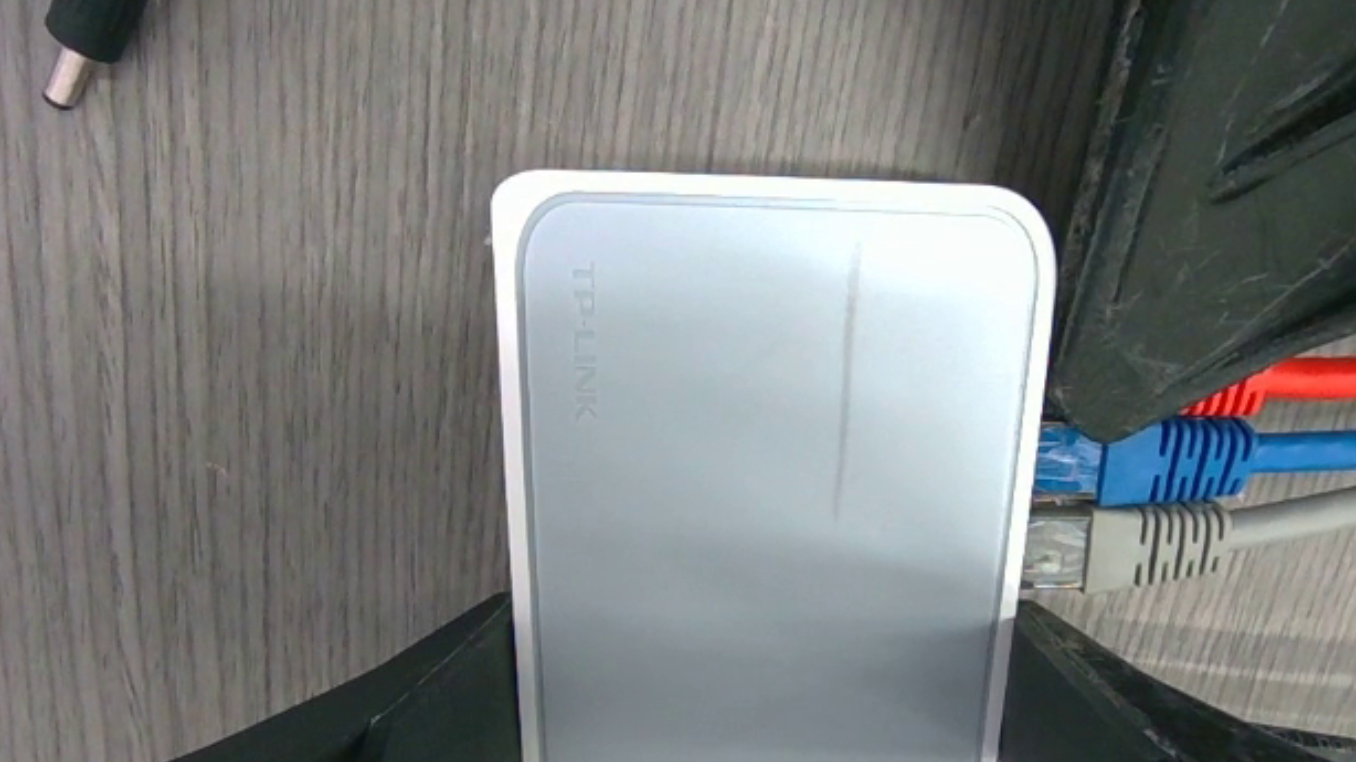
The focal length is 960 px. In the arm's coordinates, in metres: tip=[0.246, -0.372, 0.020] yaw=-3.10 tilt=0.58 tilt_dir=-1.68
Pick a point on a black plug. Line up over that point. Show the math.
Black plug: at (89, 7)
Going straight down, the gripper lands at: (754, 613)
Offset right in the image ≈ -0.081 m
Offset up in the image ≈ 0.083 m
Image right, in the arm's axes = (cos(yaw), sin(yaw)) = (cos(-3.10), sin(-3.10)) = (-0.999, -0.042)
Image up, in the arm's axes = (-sin(yaw), cos(yaw)) = (0.042, -0.999)
Move = offset right · image right + offset up · image up = -0.081 · (-0.999, -0.042) + 0.083 · (0.042, -0.999) = (0.084, -0.080) m
New position = tip + move = (0.246, -0.372) + (0.084, -0.080) = (0.330, -0.452) m
Length of the move = √(0.084² + (-0.080)²) = 0.116 m
Lined up before moving (within 0.02 m)? 0.116 ≥ 0.02, so no
